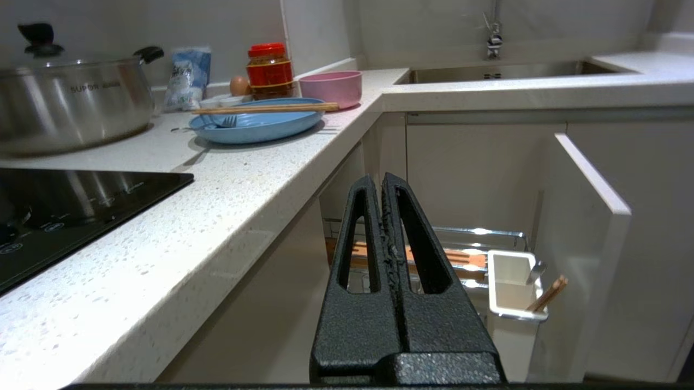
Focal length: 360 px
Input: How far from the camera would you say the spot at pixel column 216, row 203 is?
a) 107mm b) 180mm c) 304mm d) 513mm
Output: c
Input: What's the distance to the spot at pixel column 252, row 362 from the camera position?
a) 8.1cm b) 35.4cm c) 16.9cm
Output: b
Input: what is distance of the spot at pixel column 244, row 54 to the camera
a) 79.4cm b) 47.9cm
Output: a
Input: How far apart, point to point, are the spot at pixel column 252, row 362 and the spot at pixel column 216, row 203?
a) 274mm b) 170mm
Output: b
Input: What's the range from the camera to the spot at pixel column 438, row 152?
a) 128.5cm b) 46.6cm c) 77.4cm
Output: c
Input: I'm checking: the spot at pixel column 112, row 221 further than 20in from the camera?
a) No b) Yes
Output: a
